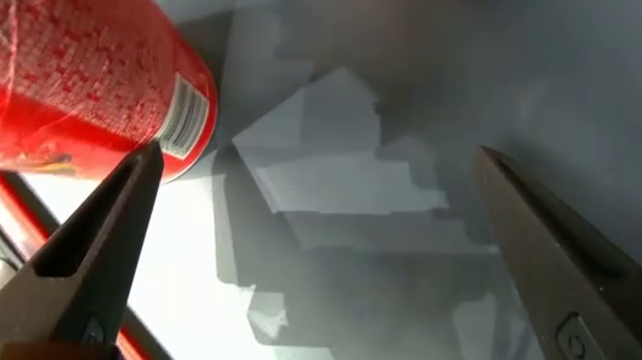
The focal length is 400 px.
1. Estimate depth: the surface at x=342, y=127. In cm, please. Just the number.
18.6
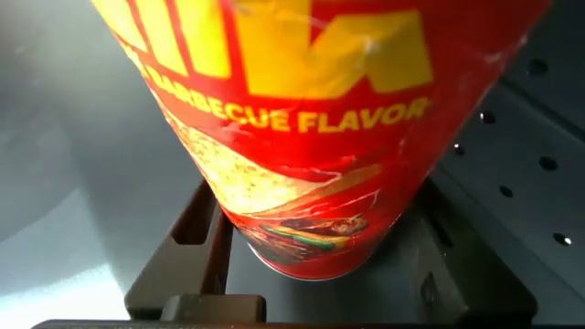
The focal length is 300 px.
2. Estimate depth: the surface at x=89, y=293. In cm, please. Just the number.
14.1
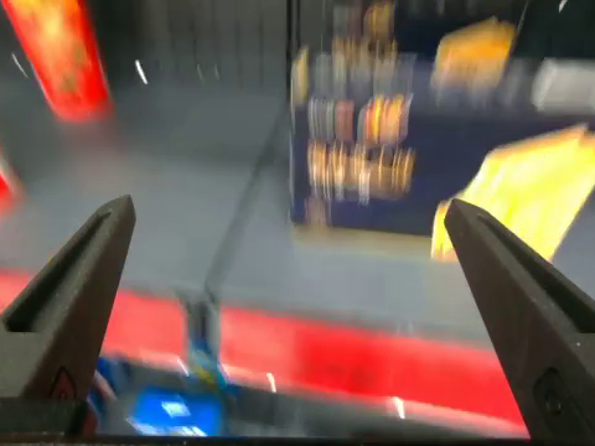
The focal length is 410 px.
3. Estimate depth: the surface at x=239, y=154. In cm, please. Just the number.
35.7
